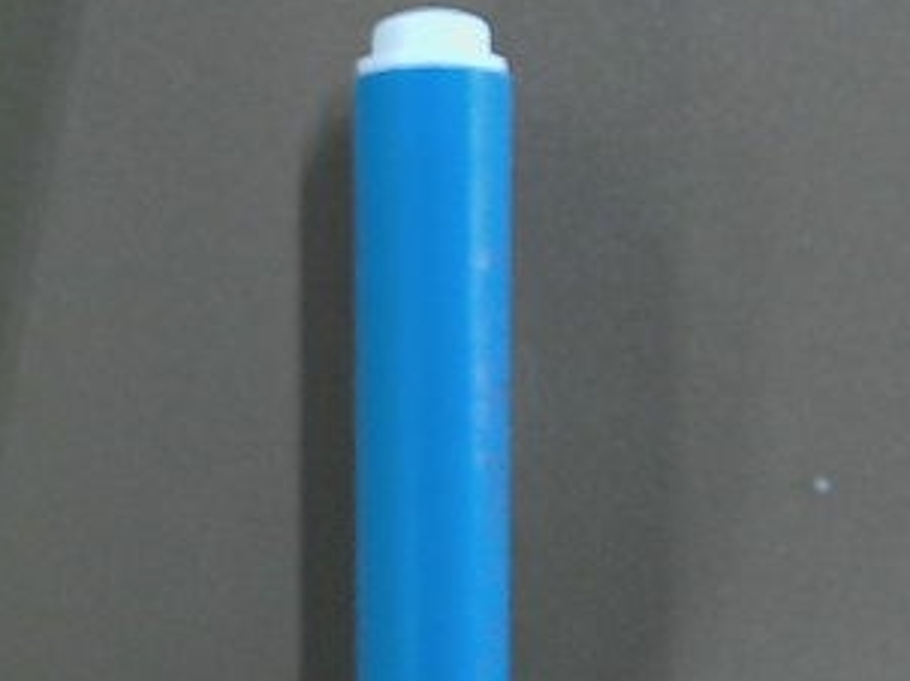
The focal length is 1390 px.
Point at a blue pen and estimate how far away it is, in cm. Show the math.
Location: (432, 94)
Opposite edges: (360, 504), (507, 504)
Size in the image = 507 − 360 = 147 px
Physical size ≈ 1.6 cm
Distance = focal length × physical size ÷ size in the image = 1390 × 1.6 ÷ 147 = 15.1 cm
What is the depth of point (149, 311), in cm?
17.4
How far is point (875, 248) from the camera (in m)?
0.17
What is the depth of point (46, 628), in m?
0.17
